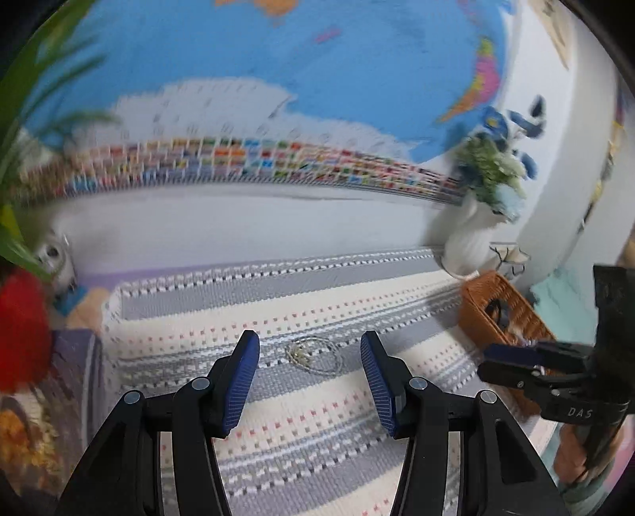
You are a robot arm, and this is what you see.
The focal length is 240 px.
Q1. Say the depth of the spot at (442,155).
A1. Somewhere near 0.354 metres.

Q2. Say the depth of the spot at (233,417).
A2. Somewhere near 0.071 metres.

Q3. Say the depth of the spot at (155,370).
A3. Somewhere near 0.210 metres.

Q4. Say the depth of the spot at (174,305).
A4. Somewhere near 0.271 metres.

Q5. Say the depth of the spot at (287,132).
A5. Somewhere near 0.259 metres.

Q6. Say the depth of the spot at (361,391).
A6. Somewhere near 0.251 metres.

